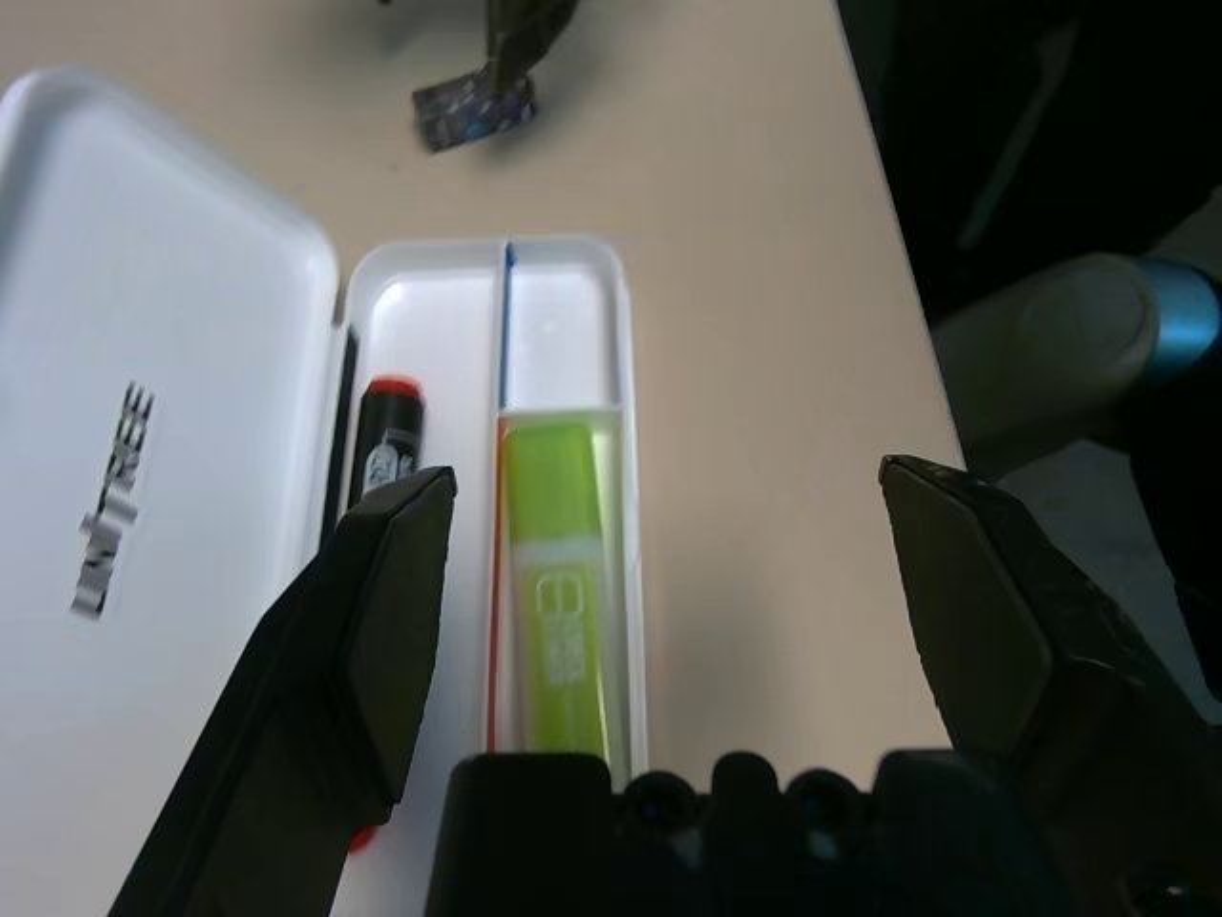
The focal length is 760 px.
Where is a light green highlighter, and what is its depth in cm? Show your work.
Position in the image: (558, 554)
Endpoints: (514, 595), (606, 590)
Size in pixels = sqrt((606 - 514)**2 + (595 - 590)**2) = 92 px
Physical size ~ 2.4 cm
Depth = focal length * physical size / size in pixels = 760 * 2.4 / 92 = 19.8 cm
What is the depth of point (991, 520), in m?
0.093
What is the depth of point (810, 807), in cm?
6.5
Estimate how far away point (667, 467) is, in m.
0.219
